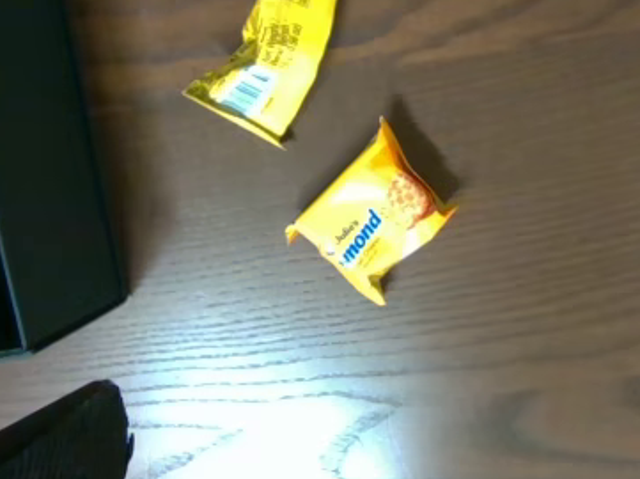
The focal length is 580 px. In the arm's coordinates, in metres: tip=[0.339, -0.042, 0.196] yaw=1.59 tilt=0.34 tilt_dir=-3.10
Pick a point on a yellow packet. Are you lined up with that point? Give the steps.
Yellow packet: pixel (376, 215)
Where the gripper would land: (401, 249)
Error right in the picture ≈ -0.013 m
Error up in the picture ≈ 0.016 m
Picture right, in the arm's axes = (cos(yaw), sin(yaw)) = (cos(1.59), sin(1.59)) = (-0.019, 1.000)
Picture up, in the arm's axes = (-sin(yaw), cos(yaw)) = (-1.000, -0.019)
Move = error right × picture right + error up × picture up = -0.013 × (-0.019, 1.000) + 0.016 × (-1.000, -0.019) = (-0.016, -0.013) m
Target = tip + move = (0.339, -0.042) + (-0.016, -0.013) = (0.323, -0.055) m
Length of the move = √((-0.016)² + (-0.013)²) = 0.021 m
Lined up (within 0.02 m)? 0.021 ≥ 0.02, so no
